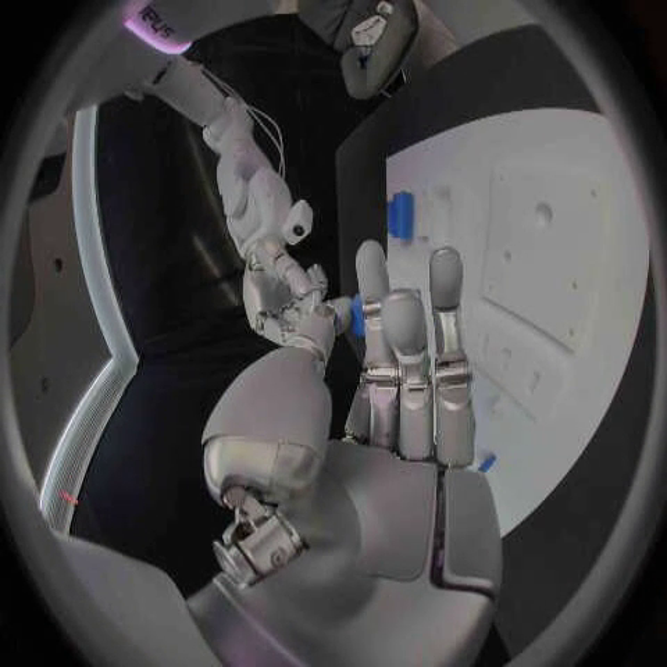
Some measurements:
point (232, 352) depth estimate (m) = 1.319
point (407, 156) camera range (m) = 0.230
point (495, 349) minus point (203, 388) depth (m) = -0.925
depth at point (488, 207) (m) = 0.135
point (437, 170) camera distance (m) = 0.188
